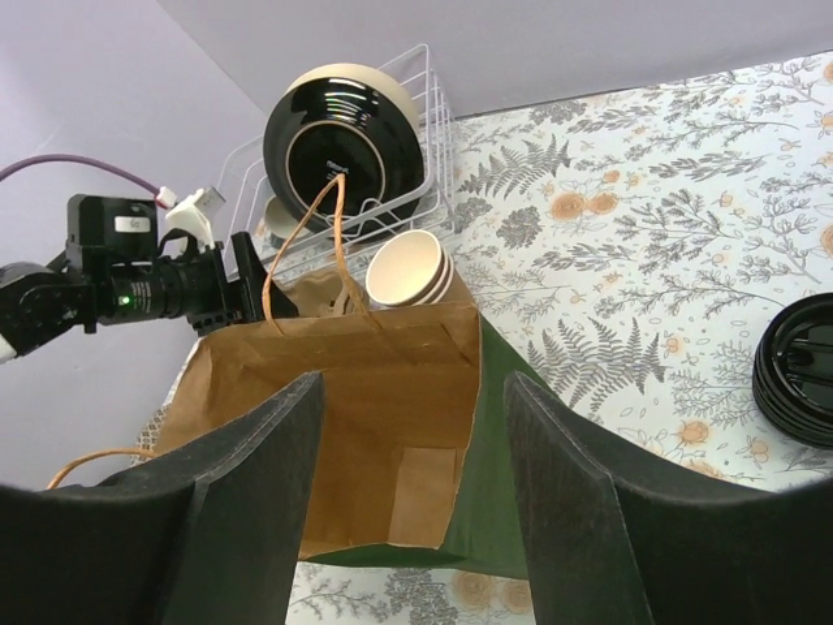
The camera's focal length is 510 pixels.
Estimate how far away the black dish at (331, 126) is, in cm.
61.0
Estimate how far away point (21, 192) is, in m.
0.700
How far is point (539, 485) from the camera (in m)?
0.107
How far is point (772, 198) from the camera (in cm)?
47.3
